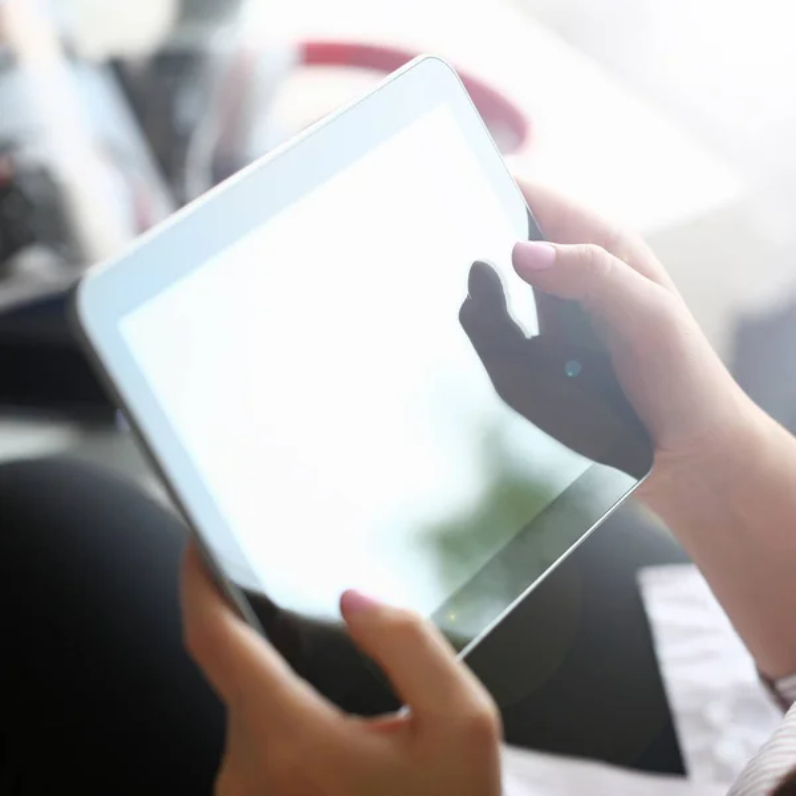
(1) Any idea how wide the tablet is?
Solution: 14.4 centimetres.
